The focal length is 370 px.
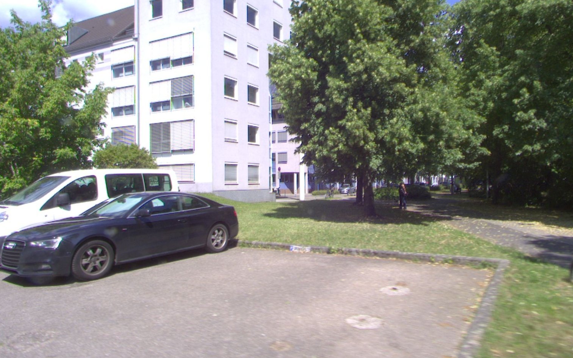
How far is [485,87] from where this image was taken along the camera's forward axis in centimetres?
1391

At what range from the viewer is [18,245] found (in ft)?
19.3

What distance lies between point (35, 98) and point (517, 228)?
59.3 ft

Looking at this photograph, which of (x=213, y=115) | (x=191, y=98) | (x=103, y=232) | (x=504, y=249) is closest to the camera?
(x=103, y=232)

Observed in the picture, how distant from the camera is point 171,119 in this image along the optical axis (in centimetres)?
2798

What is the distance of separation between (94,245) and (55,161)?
34.5 ft

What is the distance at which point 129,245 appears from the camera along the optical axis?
6536 mm

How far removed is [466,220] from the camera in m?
14.2

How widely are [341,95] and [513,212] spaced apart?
10.3 meters

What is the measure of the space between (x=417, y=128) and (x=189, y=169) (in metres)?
19.0

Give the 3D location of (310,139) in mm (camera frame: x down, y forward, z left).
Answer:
(-1478, 14352, -924)

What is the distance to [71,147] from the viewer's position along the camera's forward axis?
15.6 meters

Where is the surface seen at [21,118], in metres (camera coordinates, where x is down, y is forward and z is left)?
(-2.12, 13.84, 9.62)

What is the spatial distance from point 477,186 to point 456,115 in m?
23.2

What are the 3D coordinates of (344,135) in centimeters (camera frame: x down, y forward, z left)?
(-139, 1235, -192)

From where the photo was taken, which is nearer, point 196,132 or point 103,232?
point 103,232

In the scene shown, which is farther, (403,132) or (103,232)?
(403,132)

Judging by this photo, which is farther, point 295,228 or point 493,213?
point 493,213

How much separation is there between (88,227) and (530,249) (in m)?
8.80

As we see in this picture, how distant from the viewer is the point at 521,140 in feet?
42.1

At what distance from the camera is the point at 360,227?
1165 centimetres

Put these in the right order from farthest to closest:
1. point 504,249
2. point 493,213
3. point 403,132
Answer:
point 493,213
point 403,132
point 504,249

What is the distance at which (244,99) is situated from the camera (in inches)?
1153
